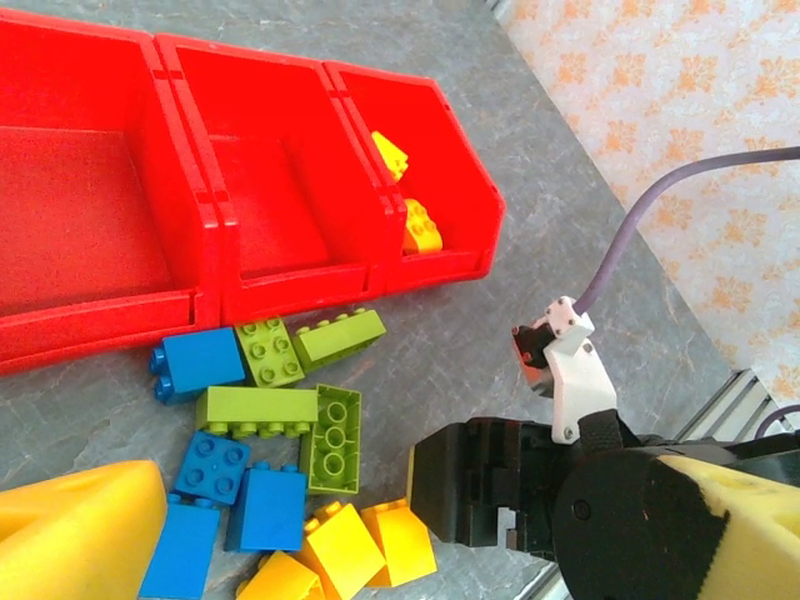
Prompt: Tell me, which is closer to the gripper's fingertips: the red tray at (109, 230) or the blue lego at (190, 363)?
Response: The blue lego.

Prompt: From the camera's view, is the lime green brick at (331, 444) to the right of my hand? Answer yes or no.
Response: No.

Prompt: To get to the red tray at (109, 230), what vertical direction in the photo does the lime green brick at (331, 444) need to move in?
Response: Up.

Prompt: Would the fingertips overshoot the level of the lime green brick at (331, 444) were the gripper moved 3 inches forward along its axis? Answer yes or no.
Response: No.

